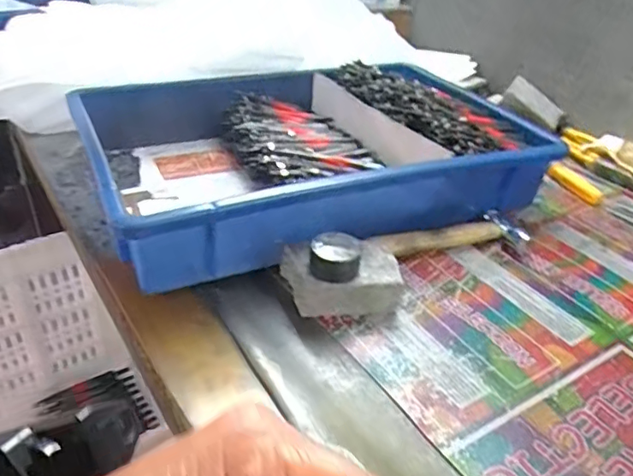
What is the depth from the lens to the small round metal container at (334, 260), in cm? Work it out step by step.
Edges: (309, 257), (361, 257)
True size across the view ≈ 3.8 cm
Apparent size = 361 − 309 = 52 px
Focal length ≈ 540 px
Distance from the camera = focal length × true size / apparent size = 540 × 3.8 / 52 = 39.5 cm
